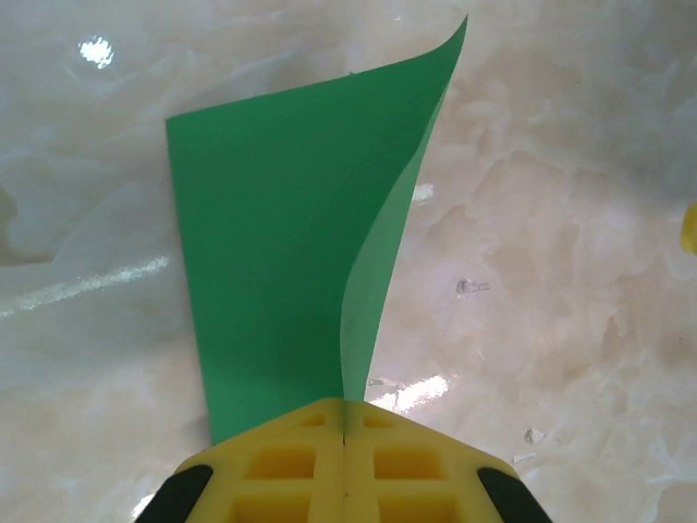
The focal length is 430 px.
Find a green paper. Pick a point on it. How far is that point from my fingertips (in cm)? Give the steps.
Where the fingertips would meet: pixel (345, 421), depth ≈ 9.4 cm
Green paper: pixel (294, 180), depth ≈ 13.9 cm
Ahead = object depth − fingertip depth = 13.9 − 9.4 = 4.5 cm
Right of the fingertips ≈ -1.6 cm
Down from the fingertips ≈ -6.2 cm
Total distance = √(ahead² + right² + down²) = √(4.5² + (-1.6)² + (-6.2)²) = 7.8 cm
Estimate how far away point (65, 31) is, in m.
0.119
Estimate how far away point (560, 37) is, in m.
0.164
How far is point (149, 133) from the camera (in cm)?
12.7
